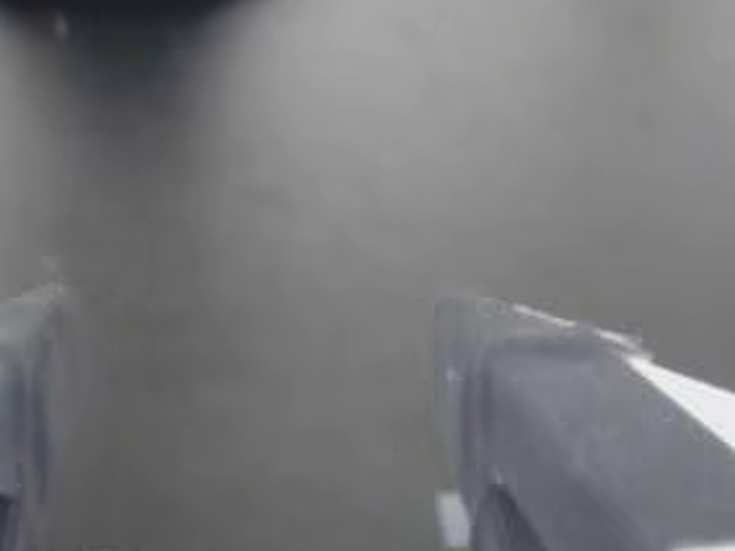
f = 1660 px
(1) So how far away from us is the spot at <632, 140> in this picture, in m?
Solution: about 0.607 metres
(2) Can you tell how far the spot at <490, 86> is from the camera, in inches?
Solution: about 24.5 inches
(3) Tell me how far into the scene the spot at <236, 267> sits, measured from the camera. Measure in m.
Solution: about 0.544 metres
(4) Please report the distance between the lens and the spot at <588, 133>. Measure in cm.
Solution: about 60.8 centimetres
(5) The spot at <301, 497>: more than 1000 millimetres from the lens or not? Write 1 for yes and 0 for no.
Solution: 0
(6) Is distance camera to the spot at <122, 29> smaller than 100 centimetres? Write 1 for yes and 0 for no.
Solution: 1
